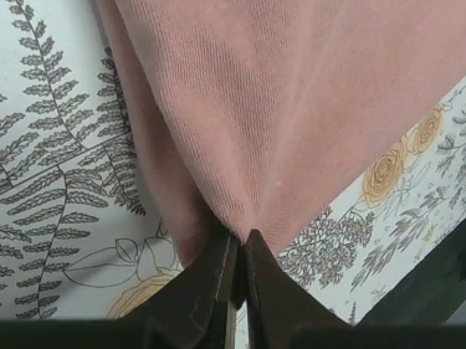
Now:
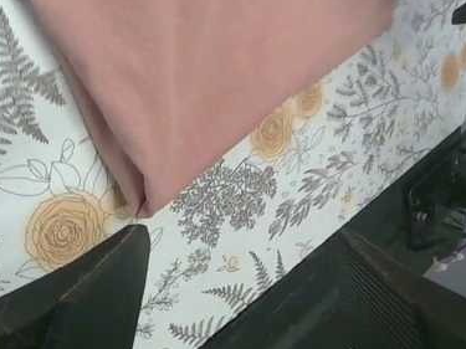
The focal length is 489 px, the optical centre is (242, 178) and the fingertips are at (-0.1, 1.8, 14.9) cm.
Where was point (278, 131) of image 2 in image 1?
[390, 171]
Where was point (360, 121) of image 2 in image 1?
[463, 151]
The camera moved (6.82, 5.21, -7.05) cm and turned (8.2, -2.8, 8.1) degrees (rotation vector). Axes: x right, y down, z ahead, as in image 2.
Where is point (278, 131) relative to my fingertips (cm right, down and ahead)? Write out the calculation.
Same point in image 1: (390, 171)
Lens distortion: small
Corrected for the turn = (390, 171) rotated by (-8.2, 2.8, -8.1) degrees = (420, 219)
Shift in x = 420 - 278 = 142 px
Pixels from centre = 420 - 242 = 178 px
Depth = (focal length * move right - pixels from centre * move ahead) / shift = (489 * 6.82 - 178 * (-7.05)) / 142 = (3334.98 - (-1254.9)) / 142 = 4589.88 / 142 = 32.3 cm
Right of the camera = (x - centre x) * depth / focal length = (278 - 242) * 32.3 / 489 = 2.4 cm
Down from the camera = (y - centre y) * depth / focal length = (131 - 178) * 32.3 / 489 = -3.1 cm
Offset = (right, down, depth) - fingertips = (2.4, -3.1, 32.3) - (-0.1, 1.8, 14.9) = (2.5, -4.9, 17.4) cm
Between the fingers? no
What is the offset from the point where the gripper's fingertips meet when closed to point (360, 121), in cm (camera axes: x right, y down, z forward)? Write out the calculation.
Same point in image 1: (463, 151)
Lens distortion: small
Corrected for the turn = (463, 151) rotated by (-8.2, 2.8, -8.1) degrees = (491, 188)
Shift in x = 491 - 360 = 131 px
Pixels from centre = 491 - 242 = 249 px
Depth = (focal length * move right - pixels from centre * move ahead) / shift = (489 * 6.82 - 249 * (-7.05)) / 131 = (3334.98 - (-1755.45)) / 131 = 5090.43 / 131 = 38.9 cm
Right of the camera = (x - centre x) * depth / focal length = (360 - 242) * 38.9 / 489 = 9.4 cm
Down from the camera = (y - centre y) * depth / focal length = (121 - 178) * 38.9 / 489 = -4.5 cm
Offset = (right, down, depth) - fingertips = (9.4, -4.5, 38.9) - (-0.1, 1.8, 14.9) = (9.5, -6.3, 24.0) cm
Between the fingers? no
